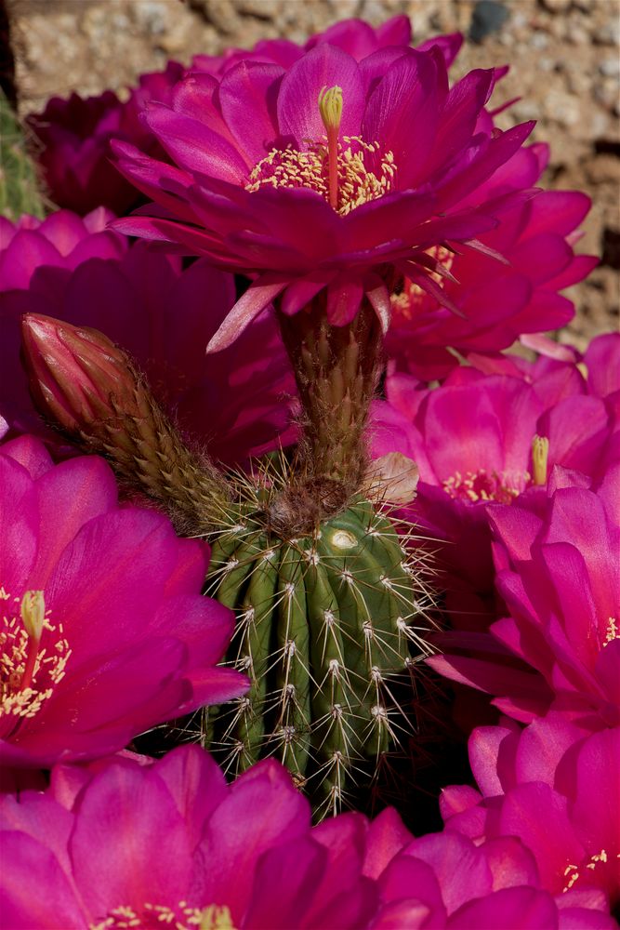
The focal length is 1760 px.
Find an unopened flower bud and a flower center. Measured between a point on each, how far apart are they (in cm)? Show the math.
Unopened flower bud: pixel (119, 419), depth ≈ 54.3 cm
Flower center: pixel (329, 165), depth ≈ 55.4 cm
Gap across the image ≈ 10.4 cm
Depth gap = 55.4 - 54.3 = 1.1 cm
Total distance = sqrt(gap across the image^2 + depth gap^2) = sqrt(10.4^2 + 1.1^2) = 10.5 cm
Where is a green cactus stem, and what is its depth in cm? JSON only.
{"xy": [315, 641], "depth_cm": 53.9}
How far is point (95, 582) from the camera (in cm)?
53.4
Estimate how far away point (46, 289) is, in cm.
64.7
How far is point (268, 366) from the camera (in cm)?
61.1
